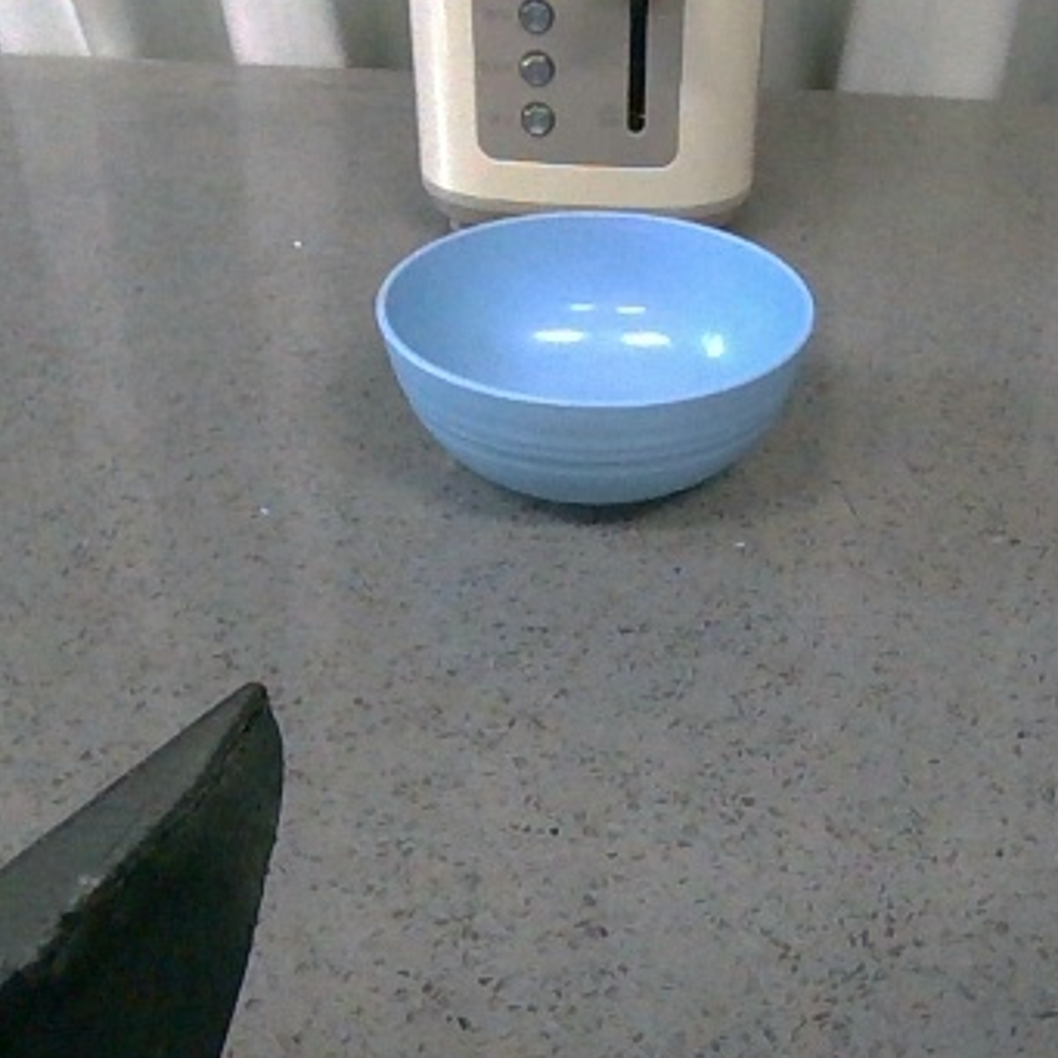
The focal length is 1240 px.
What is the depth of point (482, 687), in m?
0.32
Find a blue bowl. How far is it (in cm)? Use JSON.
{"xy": [591, 358], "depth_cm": 44.0}
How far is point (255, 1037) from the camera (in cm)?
23.0
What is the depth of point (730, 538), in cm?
37.6
